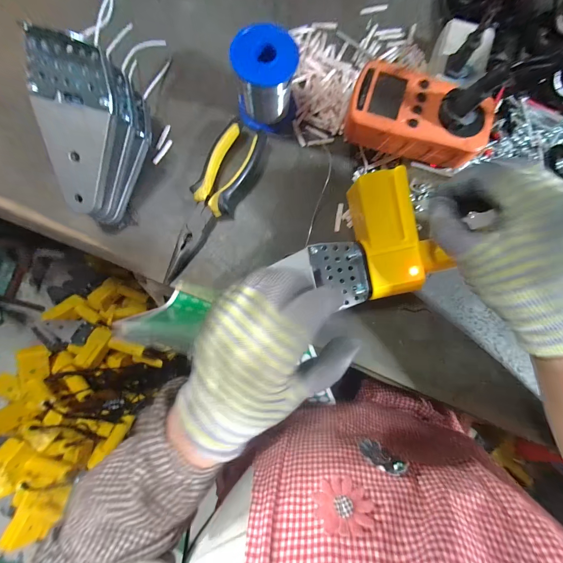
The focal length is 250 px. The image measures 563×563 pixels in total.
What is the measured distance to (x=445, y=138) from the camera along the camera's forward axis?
0.224 meters

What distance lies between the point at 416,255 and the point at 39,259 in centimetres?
147.3

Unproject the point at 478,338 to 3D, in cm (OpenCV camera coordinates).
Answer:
(21.2, 6.1, 27.1)

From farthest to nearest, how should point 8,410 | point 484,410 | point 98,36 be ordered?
point 8,410
point 484,410
point 98,36

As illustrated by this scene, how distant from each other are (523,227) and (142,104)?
339 millimetres

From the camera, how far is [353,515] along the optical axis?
0.541 feet

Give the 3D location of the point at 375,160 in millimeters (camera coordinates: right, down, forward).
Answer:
(107, -137, 286)

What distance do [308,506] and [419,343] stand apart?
18.4cm

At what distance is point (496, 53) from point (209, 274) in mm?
437

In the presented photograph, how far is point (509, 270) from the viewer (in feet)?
0.546

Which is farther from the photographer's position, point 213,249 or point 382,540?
point 213,249

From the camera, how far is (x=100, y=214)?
0.245 m

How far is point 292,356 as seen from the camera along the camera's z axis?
14.1 centimetres

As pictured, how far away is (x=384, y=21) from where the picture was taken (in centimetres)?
30.5

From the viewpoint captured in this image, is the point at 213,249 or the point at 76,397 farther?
the point at 76,397

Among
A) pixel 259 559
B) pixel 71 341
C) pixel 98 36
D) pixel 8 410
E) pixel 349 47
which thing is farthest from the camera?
pixel 71 341

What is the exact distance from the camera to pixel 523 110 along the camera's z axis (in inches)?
11.53

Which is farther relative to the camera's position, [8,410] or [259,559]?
[8,410]

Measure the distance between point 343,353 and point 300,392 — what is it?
41 millimetres

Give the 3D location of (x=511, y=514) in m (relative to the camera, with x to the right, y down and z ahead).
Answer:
(0.160, 0.162, 0.175)

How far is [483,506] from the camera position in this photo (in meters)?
0.178

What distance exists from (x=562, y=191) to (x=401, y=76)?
16.8cm

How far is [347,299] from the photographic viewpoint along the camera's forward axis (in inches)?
9.63
